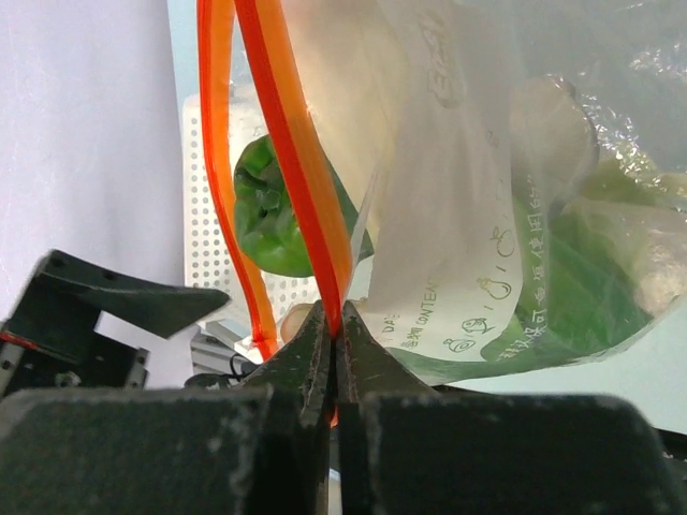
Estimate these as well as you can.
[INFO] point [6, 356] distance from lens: 26.6 centimetres
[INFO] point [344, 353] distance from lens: 10.2 centimetres
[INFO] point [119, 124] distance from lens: 78.7 centimetres
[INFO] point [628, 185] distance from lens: 29.8 centimetres
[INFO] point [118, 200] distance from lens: 78.2 centimetres
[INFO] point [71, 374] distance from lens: 29.3 centimetres
